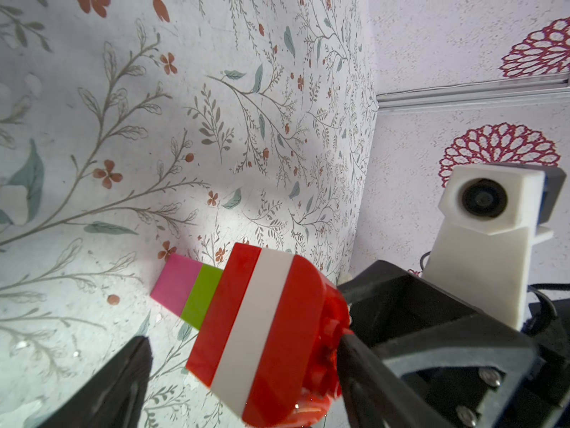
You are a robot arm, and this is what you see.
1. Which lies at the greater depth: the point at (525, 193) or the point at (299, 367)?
point at (525, 193)
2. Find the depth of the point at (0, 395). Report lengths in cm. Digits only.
8.5
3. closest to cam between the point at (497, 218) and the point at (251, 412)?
point at (251, 412)
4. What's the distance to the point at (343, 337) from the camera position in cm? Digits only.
9.7
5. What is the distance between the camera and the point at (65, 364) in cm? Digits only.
10.5
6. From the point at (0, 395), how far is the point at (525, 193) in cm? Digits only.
25.4
